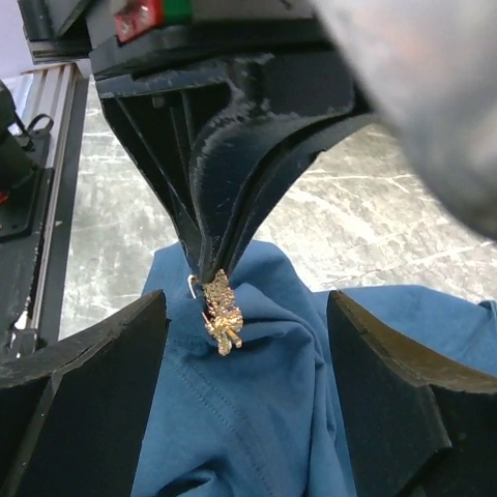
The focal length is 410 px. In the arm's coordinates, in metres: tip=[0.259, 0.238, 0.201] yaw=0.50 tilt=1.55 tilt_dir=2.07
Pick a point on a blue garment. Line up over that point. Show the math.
Blue garment: at (246, 424)
Where the gripper would land: (245, 296)
Offset right in the picture ≈ -0.009 m
Offset up in the picture ≈ -0.025 m
Picture right, in the arm's axes = (cos(yaw), sin(yaw)) = (cos(0.50), sin(0.50)) = (0.878, 0.479)
Picture up, in the arm's axes = (-sin(yaw), cos(yaw)) = (-0.479, 0.878)
Move = offset right · picture right + offset up · picture up = -0.009 · (0.878, 0.479) + (-0.025) · (-0.479, 0.878) = (0.004, -0.026) m
New position = tip + move = (0.259, 0.238) + (0.004, -0.026) = (0.263, 0.212) m
Distance to move = √(0.004² + (-0.026)²) = 0.026 m
Lined up already (within 0.02 m)? 0.026 ≥ 0.02, so no
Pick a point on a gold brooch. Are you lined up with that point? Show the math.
Gold brooch: at (224, 318)
Where the gripper would land: (245, 296)
Offset right in the picture ≈ -0.011 m
Offset up in the picture ≈ 0.000 m
Picture right, in the arm's axes = (cos(yaw), sin(yaw)) = (cos(0.50), sin(0.50)) = (0.878, 0.479)
Picture up, in the arm's axes = (-sin(yaw), cos(yaw)) = (-0.479, 0.878)
Move = offset right · picture right + offset up · picture up = -0.011 · (0.878, 0.479) + 0.000 · (-0.479, 0.878) = (-0.010, -0.005) m
New position = tip + move = (0.259, 0.238) + (-0.010, -0.005) = (0.249, 0.233) m
Distance to move = √((-0.010)² + (-0.005)²) = 0.011 m
Lined up (within 0.02 m)? 0.011 < 0.02, so yes
